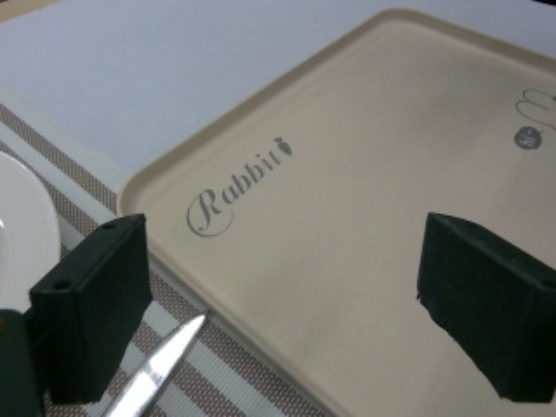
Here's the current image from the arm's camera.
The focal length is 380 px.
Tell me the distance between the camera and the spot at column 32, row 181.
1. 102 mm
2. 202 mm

2

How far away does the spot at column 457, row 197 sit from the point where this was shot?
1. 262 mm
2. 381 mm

1

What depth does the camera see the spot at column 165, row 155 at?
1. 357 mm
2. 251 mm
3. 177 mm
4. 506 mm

2

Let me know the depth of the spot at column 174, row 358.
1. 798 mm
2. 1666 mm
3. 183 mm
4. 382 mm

3

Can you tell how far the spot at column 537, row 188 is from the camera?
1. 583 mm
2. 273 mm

2

